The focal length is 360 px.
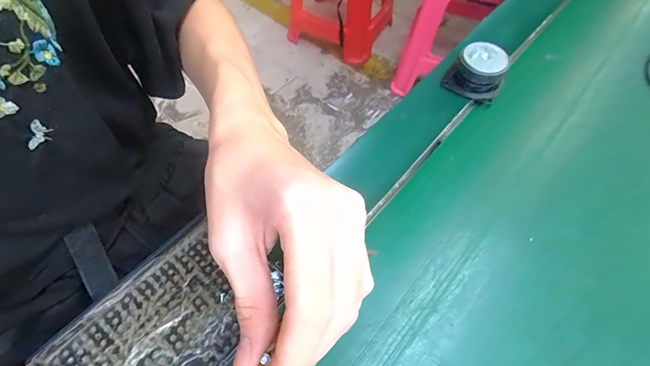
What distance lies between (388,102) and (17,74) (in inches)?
46.06

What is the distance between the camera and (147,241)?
361 millimetres

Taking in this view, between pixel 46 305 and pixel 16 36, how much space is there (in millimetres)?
240

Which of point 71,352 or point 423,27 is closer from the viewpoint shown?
point 71,352

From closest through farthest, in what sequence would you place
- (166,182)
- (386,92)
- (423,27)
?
(166,182) < (423,27) < (386,92)

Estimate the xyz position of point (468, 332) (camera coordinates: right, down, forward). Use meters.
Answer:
(0.093, 0.097, 0.231)

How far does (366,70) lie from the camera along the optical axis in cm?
140.2

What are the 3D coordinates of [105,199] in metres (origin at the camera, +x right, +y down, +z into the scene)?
(-0.197, 0.015, 0.319)

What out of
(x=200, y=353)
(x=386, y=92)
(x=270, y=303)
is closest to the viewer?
(x=270, y=303)

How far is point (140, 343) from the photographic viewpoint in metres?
0.22

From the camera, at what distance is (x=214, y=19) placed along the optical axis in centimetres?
30.8

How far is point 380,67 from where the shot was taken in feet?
4.57

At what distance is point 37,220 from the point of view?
0.907ft

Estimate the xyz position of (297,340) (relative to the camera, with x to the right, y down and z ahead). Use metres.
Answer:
(-0.011, 0.060, 0.136)

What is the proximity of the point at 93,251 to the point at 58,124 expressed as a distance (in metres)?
0.13

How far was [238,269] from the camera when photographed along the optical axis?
0.558 feet

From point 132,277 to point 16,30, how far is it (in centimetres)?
15.8

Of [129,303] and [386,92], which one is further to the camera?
[386,92]

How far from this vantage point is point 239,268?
17.0 centimetres

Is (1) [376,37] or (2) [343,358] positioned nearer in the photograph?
(2) [343,358]

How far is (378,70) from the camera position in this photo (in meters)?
1.39

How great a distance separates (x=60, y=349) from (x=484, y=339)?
266 millimetres

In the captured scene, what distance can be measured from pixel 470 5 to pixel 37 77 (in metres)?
1.27
